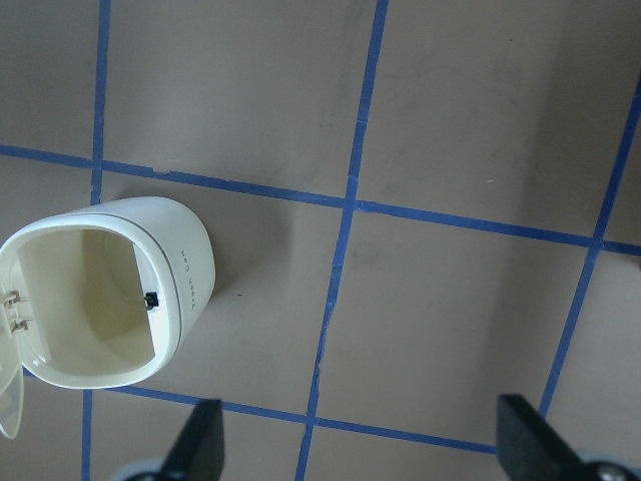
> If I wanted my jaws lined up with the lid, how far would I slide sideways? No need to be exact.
left: 23 cm
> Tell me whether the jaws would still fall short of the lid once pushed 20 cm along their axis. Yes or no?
no
